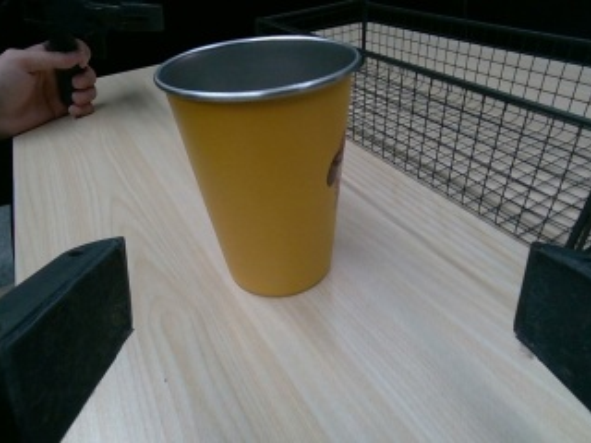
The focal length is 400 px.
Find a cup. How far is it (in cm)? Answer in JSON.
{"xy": [270, 167], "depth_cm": 15.7}
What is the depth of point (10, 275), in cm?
127.6
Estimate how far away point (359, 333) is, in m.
0.189
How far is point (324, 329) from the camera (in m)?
0.192
